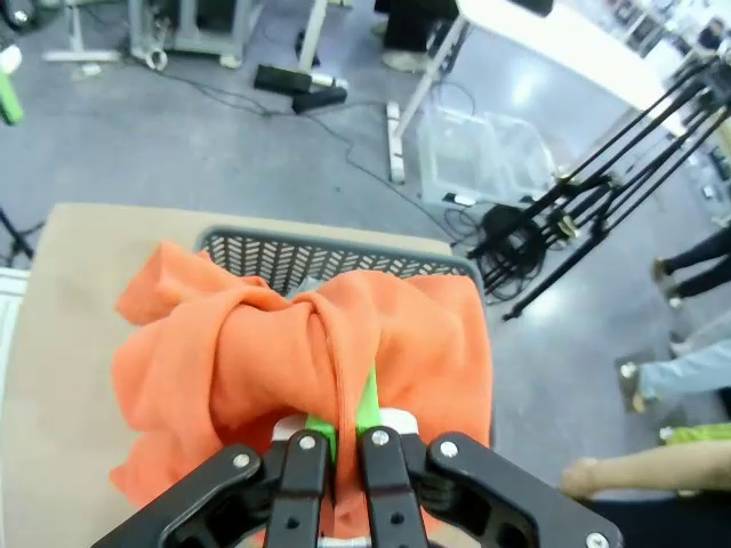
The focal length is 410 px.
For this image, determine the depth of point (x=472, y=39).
2.68 m

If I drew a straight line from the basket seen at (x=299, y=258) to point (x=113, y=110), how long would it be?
1.73 m

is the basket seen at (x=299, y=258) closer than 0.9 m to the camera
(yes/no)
Yes

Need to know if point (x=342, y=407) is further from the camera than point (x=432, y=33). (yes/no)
No

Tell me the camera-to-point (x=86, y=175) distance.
1.39 m

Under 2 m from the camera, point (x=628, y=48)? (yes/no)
No

